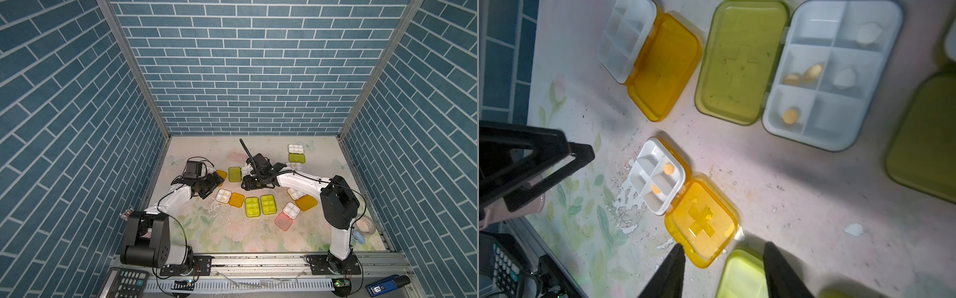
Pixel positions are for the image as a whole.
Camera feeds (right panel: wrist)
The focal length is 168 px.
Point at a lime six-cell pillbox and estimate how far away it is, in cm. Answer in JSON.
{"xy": [742, 62], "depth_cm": 16.2}
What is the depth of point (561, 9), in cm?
28.4
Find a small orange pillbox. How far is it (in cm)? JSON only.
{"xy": [686, 196], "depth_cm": 18.8}
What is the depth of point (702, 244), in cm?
18.2
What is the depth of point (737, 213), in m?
0.172
